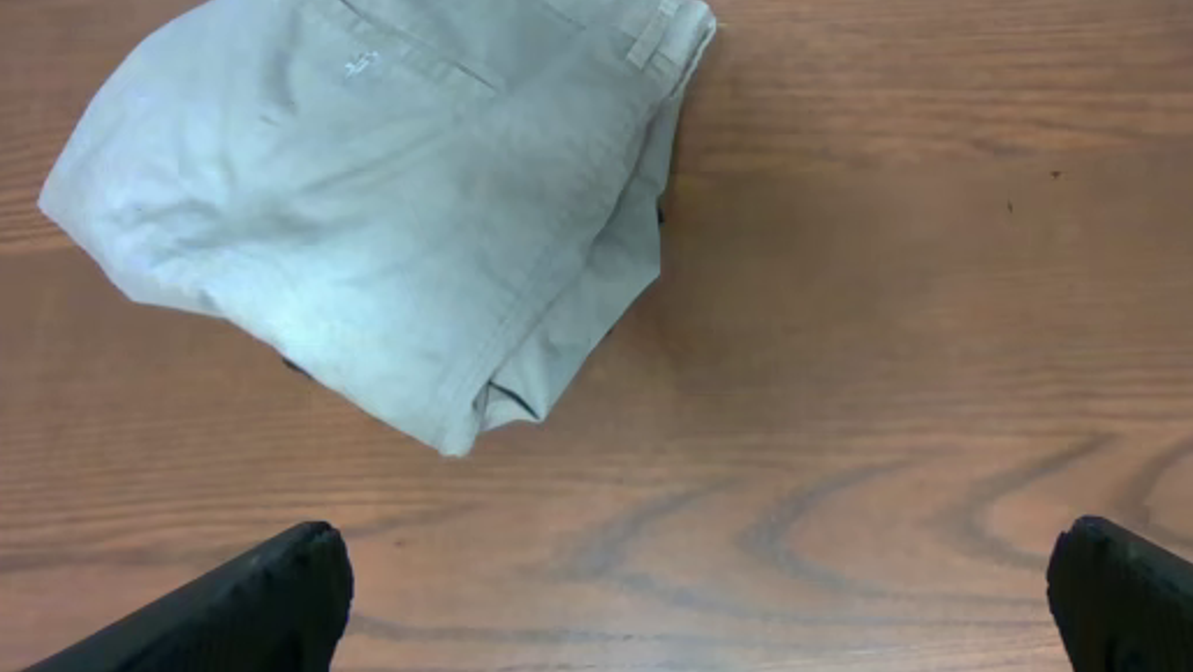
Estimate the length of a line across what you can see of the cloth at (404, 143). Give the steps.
Actual size ≈ 26.7 cm
Opposite edges: (172, 22), (654, 275)
Size in pixels = √((654 - 172)² + (275 - 22)²) = 544 px
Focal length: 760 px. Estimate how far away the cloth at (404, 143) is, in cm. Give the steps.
Distance from the camera = focal length × actual size / size in pixels = 760 × 26.7 / 544 = 37.3 cm
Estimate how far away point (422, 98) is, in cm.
35.4
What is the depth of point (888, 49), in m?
0.500
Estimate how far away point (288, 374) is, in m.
0.444
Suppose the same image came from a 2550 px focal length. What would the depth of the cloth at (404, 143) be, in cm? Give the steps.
Distance from the camera = focal length × actual size / size in pixels = 2550 × 26.7 / 544 = 125.2 cm
